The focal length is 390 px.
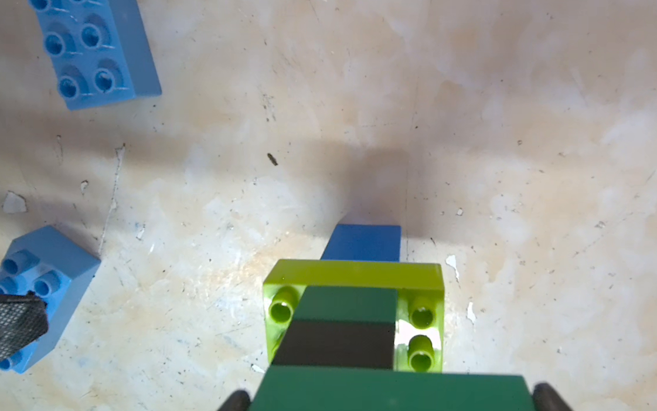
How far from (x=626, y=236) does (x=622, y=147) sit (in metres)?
0.04

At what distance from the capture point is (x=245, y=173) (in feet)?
0.65

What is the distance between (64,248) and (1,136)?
0.06 metres

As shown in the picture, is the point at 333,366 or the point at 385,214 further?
the point at 385,214

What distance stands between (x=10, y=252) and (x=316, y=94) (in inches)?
6.24

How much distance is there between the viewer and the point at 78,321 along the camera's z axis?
240mm

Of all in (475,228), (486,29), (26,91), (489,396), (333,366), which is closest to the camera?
(489,396)

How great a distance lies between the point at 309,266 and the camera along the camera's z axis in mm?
149

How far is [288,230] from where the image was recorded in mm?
201

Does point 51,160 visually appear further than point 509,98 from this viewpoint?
Yes

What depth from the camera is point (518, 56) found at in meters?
0.16

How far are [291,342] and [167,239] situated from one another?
0.12m

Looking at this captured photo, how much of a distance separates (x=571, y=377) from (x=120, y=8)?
0.27 metres

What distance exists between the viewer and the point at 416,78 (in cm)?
16.9

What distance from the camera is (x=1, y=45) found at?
20.5cm

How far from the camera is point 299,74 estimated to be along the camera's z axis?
0.18 m

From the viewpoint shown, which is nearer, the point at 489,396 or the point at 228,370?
the point at 489,396

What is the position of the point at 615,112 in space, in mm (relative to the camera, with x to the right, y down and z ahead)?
(126, -38, 154)

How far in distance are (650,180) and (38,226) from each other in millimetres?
301

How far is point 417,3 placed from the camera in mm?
161

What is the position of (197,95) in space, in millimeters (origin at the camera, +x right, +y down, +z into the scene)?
(-59, -48, 192)

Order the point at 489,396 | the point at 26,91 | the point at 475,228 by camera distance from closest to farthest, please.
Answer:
the point at 489,396 → the point at 475,228 → the point at 26,91

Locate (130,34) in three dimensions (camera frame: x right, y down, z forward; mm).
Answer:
(-82, -68, 179)
